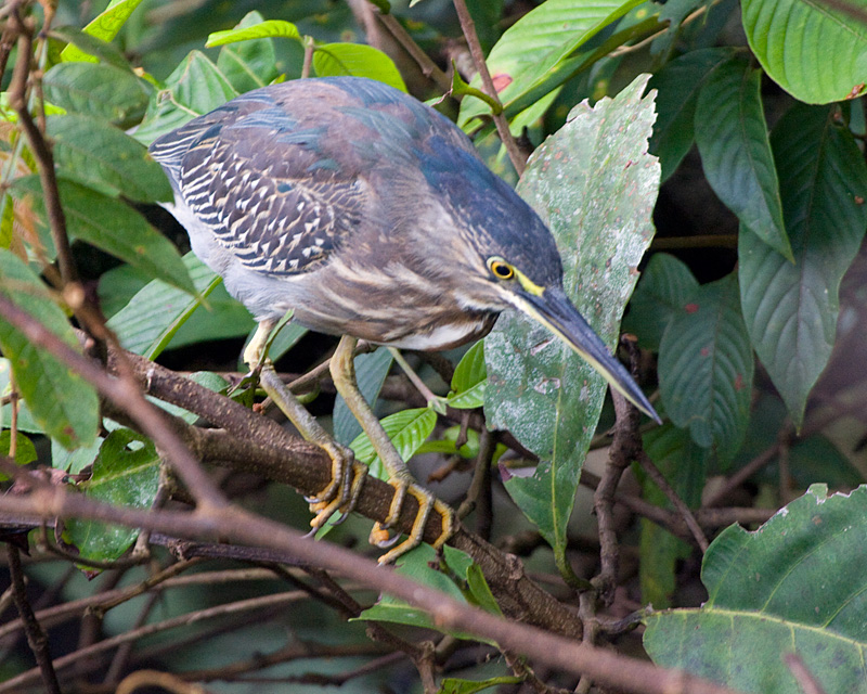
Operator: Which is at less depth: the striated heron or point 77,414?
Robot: point 77,414
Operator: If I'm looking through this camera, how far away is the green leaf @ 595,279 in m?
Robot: 0.503
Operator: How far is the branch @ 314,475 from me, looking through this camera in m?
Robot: 0.462
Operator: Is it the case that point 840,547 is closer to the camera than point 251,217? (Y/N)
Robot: Y
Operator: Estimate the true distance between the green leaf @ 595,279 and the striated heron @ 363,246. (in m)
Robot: 0.099
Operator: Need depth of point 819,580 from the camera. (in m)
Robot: 0.463
